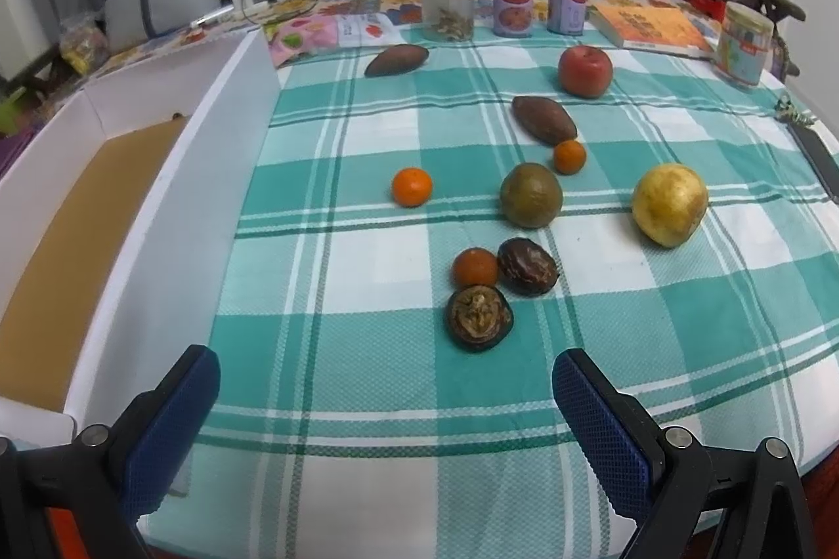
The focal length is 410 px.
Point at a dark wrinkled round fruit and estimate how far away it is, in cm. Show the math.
Location: (478, 310)
Edge pixels: (448, 332), (507, 302)
Apparent size = sqrt((507 - 448)^2 + (332 - 302)^2) = 66 px
True size: about 4.0 cm
Depth = focal length * true size / apparent size = 410 * 4.0 / 66 = 24.8 cm
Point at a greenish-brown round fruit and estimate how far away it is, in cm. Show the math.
Location: (532, 198)
Edge pixels: (508, 174), (553, 219)
Apparent size = sqrt((553 - 508)^2 + (219 - 174)^2) = 64 px
True size: about 4.7 cm
Depth = focal length * true size / apparent size = 410 * 4.7 / 64 = 30.1 cm
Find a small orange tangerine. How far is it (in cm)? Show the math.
Location: (412, 186)
Edge pixels: (391, 187), (432, 187)
Apparent size = 432 - 391 = 41 px
True size: about 3.3 cm
Depth = focal length * true size / apparent size = 410 * 3.3 / 41 = 33.0 cm
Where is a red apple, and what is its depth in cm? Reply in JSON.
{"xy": [587, 71], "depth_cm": 39.0}
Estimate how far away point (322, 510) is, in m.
0.185
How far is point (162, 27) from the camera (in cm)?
120.2
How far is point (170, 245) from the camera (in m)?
0.232
